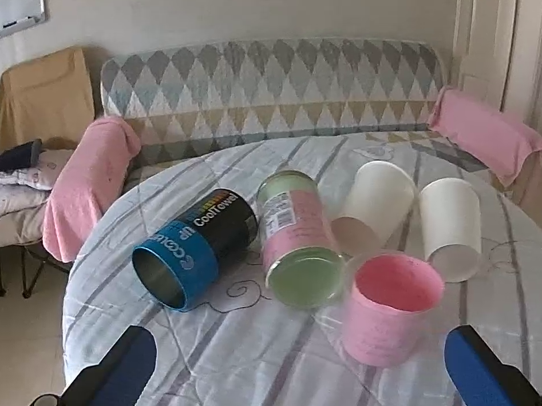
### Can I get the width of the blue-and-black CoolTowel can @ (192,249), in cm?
6 cm.

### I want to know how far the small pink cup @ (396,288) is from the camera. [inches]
10 in.

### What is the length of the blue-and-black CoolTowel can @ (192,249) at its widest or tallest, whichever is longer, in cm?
12 cm.

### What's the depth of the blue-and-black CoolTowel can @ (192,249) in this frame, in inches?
11 in.

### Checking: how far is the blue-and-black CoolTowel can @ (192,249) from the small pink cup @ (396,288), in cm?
16 cm.

